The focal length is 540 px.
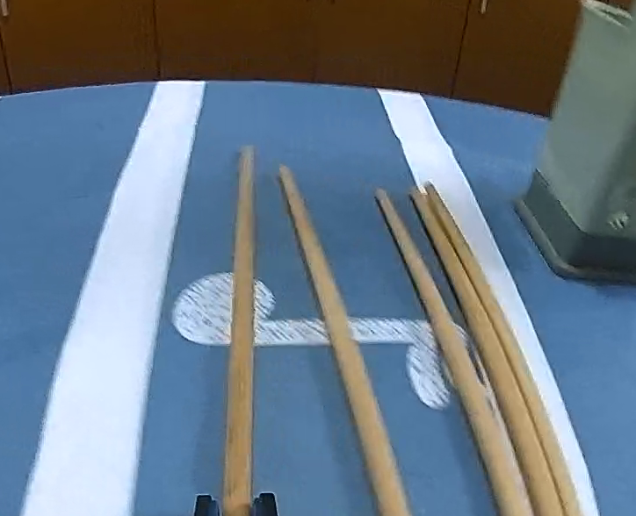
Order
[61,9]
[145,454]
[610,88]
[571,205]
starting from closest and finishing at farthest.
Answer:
[145,454], [610,88], [571,205], [61,9]

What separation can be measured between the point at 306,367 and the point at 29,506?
0.089 metres

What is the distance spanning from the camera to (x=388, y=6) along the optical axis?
4.067ft

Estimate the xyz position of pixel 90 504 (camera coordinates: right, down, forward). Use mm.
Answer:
(-56, 60, 116)

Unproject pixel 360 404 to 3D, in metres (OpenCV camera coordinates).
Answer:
(0.012, 0.041, 0.149)

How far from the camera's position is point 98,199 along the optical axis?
0.215 meters

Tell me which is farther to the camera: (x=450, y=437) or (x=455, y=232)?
(x=455, y=232)

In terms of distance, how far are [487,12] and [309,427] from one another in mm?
1404

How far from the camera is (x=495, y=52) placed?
4.420ft

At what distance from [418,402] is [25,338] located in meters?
0.125

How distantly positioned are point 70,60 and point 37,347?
1263 millimetres

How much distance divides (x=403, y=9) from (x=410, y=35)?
0.245 ft

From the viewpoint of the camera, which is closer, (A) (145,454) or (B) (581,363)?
(A) (145,454)

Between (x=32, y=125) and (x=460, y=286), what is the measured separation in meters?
0.233

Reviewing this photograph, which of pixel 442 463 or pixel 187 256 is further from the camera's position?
pixel 187 256

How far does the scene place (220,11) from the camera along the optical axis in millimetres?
1187

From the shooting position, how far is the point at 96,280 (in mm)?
178

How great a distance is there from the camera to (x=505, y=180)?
10.63 inches

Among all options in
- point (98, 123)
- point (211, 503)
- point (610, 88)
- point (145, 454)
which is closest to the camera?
point (211, 503)

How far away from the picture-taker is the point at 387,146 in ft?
0.903

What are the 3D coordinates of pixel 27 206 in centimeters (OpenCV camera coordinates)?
(-12.1, -2.7, 20.8)

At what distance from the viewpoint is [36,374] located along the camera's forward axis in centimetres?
14.4

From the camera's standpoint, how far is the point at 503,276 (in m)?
0.209
